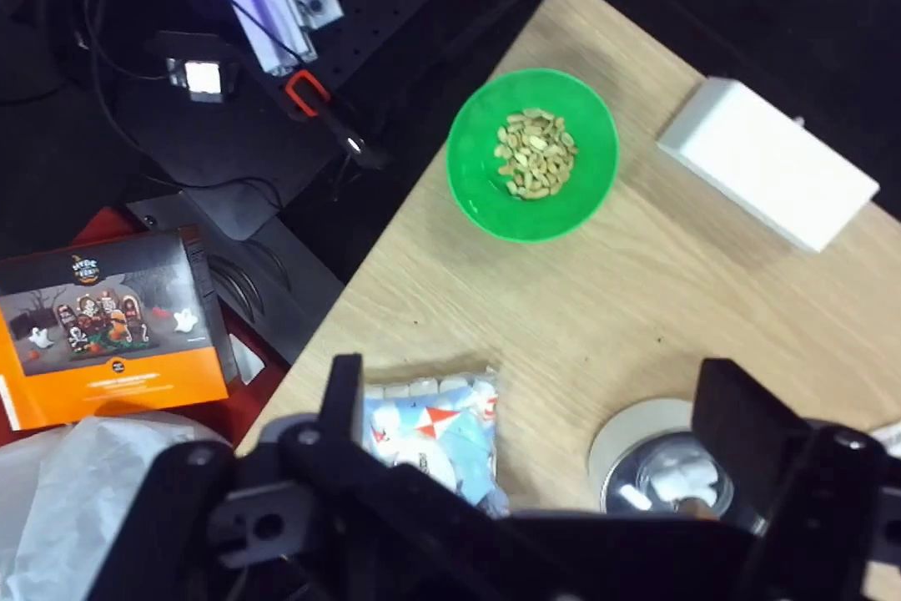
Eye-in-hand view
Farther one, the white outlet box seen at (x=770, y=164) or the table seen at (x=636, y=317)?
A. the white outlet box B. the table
B

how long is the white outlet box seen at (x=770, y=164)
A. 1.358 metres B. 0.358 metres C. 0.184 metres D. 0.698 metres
C

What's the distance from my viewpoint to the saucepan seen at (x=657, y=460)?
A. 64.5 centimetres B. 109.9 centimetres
A

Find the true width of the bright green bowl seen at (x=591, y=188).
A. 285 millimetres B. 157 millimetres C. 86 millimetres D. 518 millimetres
B

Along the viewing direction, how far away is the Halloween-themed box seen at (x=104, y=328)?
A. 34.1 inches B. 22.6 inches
A

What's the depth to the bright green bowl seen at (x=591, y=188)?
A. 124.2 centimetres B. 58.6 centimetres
B

